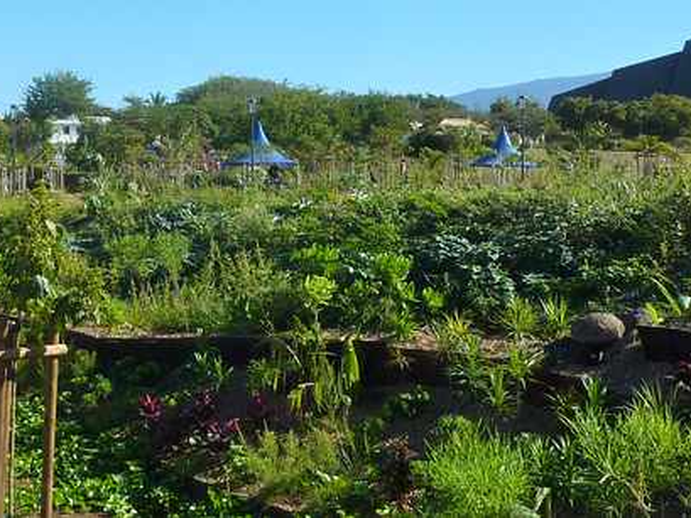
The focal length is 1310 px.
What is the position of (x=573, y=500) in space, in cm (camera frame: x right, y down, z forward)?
(102, 109, 608)

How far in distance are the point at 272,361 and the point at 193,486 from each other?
4.29ft

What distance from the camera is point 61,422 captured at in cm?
889

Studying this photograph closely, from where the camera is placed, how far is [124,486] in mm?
7398

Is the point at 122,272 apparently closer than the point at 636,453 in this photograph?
No

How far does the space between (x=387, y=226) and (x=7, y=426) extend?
5557 millimetres

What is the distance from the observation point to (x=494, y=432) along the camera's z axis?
712 cm

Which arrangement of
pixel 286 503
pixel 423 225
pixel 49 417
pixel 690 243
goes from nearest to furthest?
1. pixel 49 417
2. pixel 286 503
3. pixel 690 243
4. pixel 423 225

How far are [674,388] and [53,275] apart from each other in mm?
3225

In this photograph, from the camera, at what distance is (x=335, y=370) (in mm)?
8295

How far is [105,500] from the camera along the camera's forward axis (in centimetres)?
712

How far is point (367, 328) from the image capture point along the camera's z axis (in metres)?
8.62

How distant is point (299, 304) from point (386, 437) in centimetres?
168

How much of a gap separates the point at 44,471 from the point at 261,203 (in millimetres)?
9141

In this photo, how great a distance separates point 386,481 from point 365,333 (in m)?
1.90

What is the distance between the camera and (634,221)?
32.6 feet

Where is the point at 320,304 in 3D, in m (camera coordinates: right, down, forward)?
(-0.17, 0.30, 8.70)

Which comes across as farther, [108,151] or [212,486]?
[108,151]

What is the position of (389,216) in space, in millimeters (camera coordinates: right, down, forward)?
(377, -369, 11593)

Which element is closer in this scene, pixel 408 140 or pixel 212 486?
pixel 212 486

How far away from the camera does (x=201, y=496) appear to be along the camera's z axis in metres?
7.27

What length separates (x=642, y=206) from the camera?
398 inches

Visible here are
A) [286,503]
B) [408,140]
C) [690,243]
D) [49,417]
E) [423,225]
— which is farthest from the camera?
[408,140]
